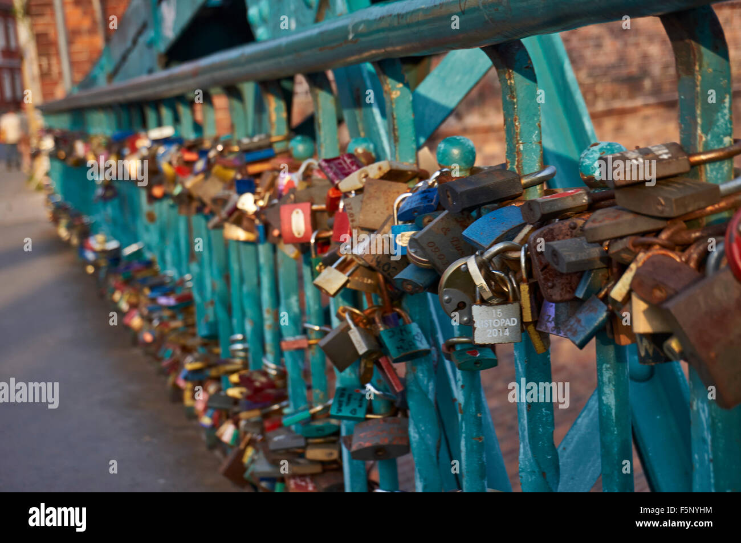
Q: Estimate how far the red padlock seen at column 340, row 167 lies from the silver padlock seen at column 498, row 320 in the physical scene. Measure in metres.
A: 0.415 m.
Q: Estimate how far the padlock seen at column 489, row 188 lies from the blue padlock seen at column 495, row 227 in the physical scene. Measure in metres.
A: 0.035 m.
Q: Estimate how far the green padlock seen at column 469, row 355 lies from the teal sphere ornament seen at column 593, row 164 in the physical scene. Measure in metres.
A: 0.218 m.
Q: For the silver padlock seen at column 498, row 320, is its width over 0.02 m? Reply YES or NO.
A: YES.
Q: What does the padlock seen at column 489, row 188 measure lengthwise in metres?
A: 0.092 m.
